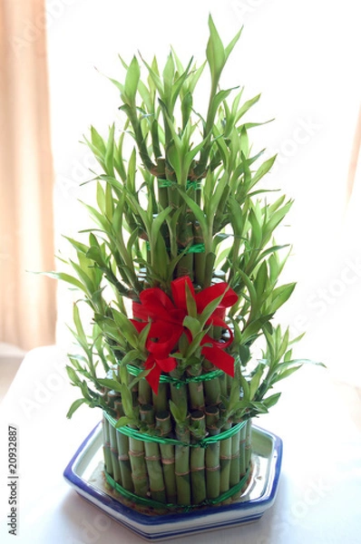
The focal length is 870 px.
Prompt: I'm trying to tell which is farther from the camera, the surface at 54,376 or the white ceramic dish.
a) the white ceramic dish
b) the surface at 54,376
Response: b

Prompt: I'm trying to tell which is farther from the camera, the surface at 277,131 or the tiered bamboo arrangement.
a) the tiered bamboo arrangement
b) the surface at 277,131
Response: b

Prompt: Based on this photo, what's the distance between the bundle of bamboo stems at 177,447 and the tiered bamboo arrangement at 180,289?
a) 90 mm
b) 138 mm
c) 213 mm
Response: b

